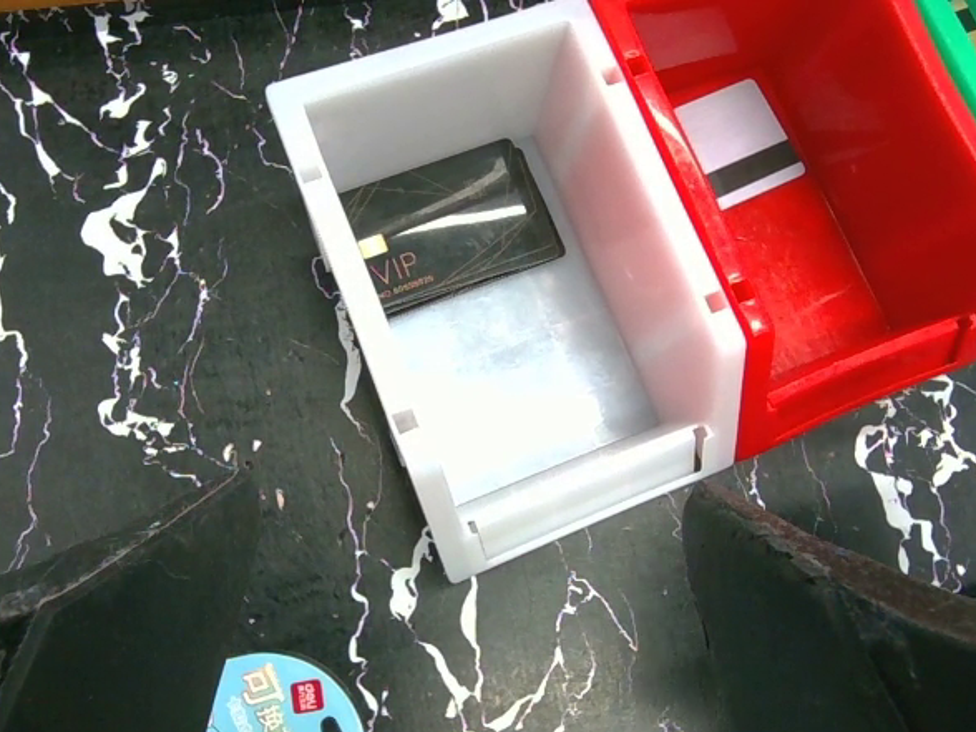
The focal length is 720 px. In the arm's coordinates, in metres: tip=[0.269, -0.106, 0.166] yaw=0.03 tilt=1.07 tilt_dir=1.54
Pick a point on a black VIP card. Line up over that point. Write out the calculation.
Black VIP card: at (452, 224)
Going straight down, the gripper lands at: (441, 510)
Gap right in the image: about 0.007 m
Gap up in the image: about 0.125 m
Image right, in the arm's axes = (cos(yaw), sin(yaw)) = (cos(0.03), sin(0.03)) = (1.000, 0.030)
Image up, in the arm's axes = (-sin(yaw), cos(yaw)) = (-0.030, 1.000)
Move = gap right * image right + gap up * image up = 0.007 * (1.000, 0.030) + 0.125 * (-0.030, 1.000) = (0.003, 0.125) m
New position = tip + move = (0.269, -0.106) + (0.003, 0.125) = (0.272, 0.019) m
Distance to move = sqrt(0.003^2 + 0.125^2) = 0.125 m
Lined up already (within 0.02 m)? 0.125 >= 0.02, so no
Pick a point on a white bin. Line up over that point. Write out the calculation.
White bin: at (560, 377)
Going straight down, the gripper lands at: (441, 510)
Gap right in the image: about 0.054 m
Gap up in the image: about 0.060 m
Image right, in the arm's axes = (cos(yaw), sin(yaw)) = (cos(0.03), sin(0.03)) = (1.000, 0.030)
Image up, in the arm's axes = (-sin(yaw), cos(yaw)) = (-0.030, 1.000)
Move = gap right * image right + gap up * image up = 0.054 * (1.000, 0.030) + 0.060 * (-0.030, 1.000) = (0.052, 0.062) m
New position = tip + move = (0.269, -0.106) + (0.052, 0.062) = (0.321, -0.044) m
Distance to move = sqrt(0.052^2 + 0.062^2) = 0.081 m
Lined up already (within 0.02 m)? 0.081 >= 0.02, so no
